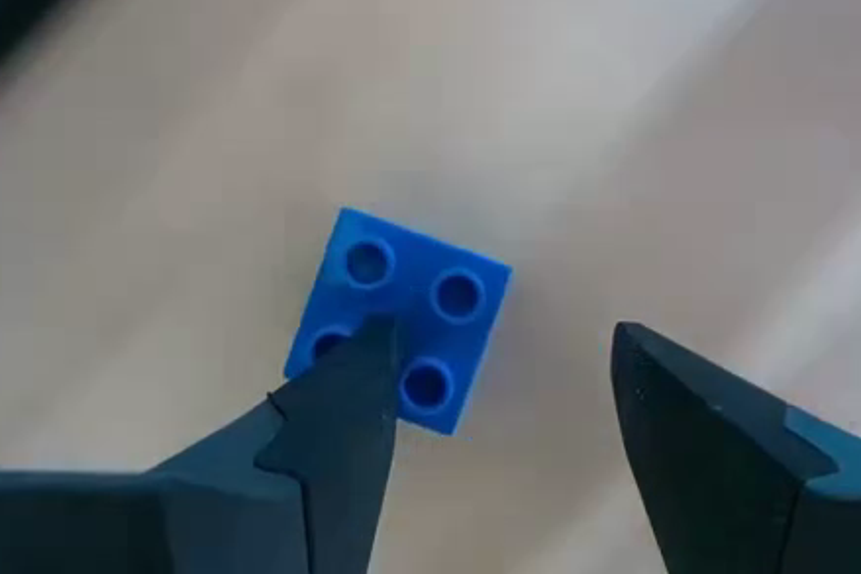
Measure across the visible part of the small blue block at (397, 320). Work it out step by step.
True span ≈ 2.9 cm
Endpoints: (312, 290), (482, 351)
Span in pixels = sqrt((482 - 312)^2 + (351 - 290)^2) = 181 px
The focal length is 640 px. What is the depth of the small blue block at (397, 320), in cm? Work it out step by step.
Distance from the camera = focal length * true span / span in pixels = 640 * 2.9 / 181 = 10.3 cm
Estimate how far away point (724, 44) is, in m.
0.118
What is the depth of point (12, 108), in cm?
11.8
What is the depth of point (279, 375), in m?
0.123
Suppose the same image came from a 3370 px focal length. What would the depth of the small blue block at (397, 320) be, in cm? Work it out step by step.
Distance from the camera = focal length * true span / span in pixels = 3370 * 2.9 / 181 = 54.0 cm
